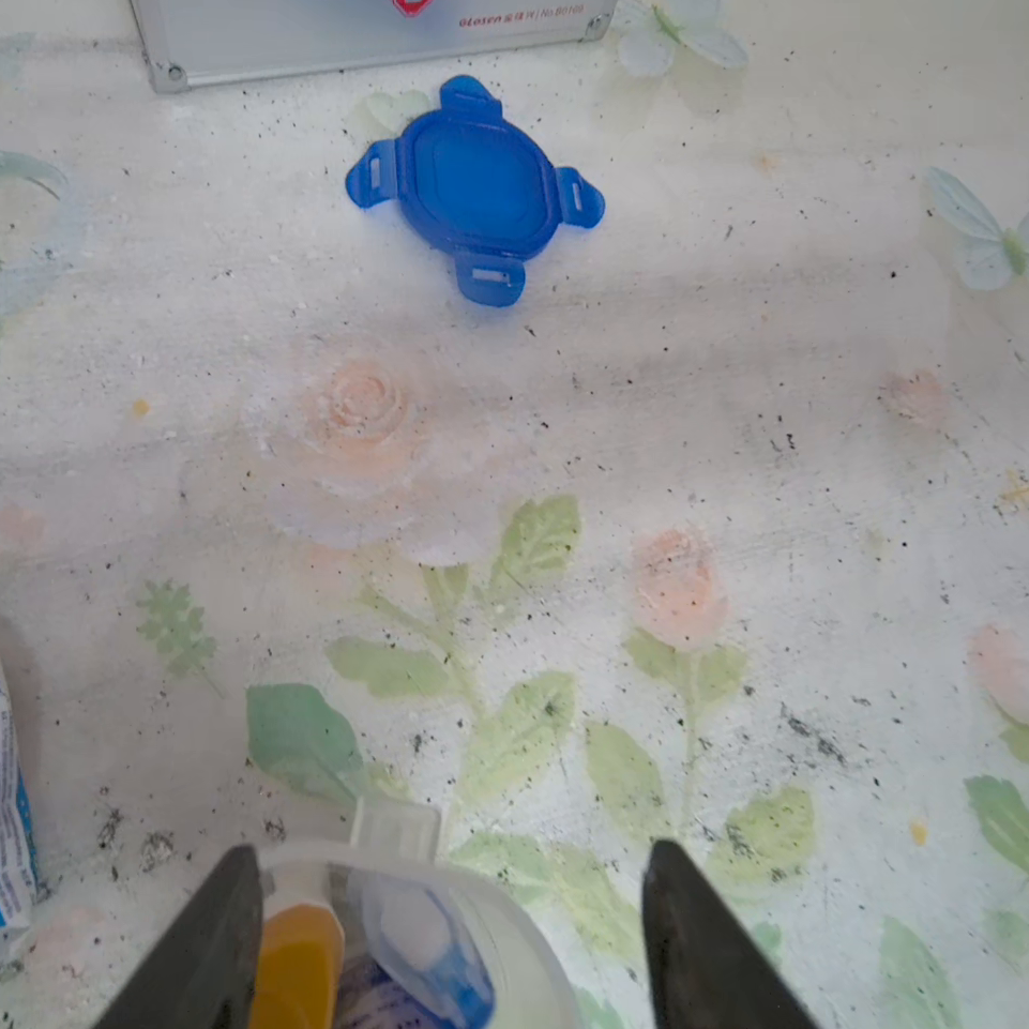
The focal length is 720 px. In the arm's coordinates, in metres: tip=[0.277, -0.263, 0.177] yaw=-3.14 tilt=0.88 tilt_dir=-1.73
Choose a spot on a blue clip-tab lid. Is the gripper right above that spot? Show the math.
Blue clip-tab lid: pixel (479, 192)
Where the gripper would land: (369, 835)
Gap right in the picture ≈ 0.039 m
Gap up in the picture ≈ 0.266 m
Picture right, in the arm's axes = (cos(yaw), sin(yaw)) = (cos(-3.14), sin(-3.14)) = (-1.000, -0.002)
Picture up, in the arm's axes = (-sin(yaw), cos(yaw)) = (0.002, -1.000)
Move = gap right · picture right + gap up · picture up = 0.039 · (-1.000, -0.002) + 0.266 · (0.002, -1.000) = (-0.038, -0.266) m
Goal = tip + move = (0.277, -0.263) + (-0.038, -0.266) = (0.239, -0.529) m
Distance to move = √((-0.038)² + (-0.266)²) = 0.269 m
Lined up (within 0.02 m)? 0.269 ≥ 0.02, so no
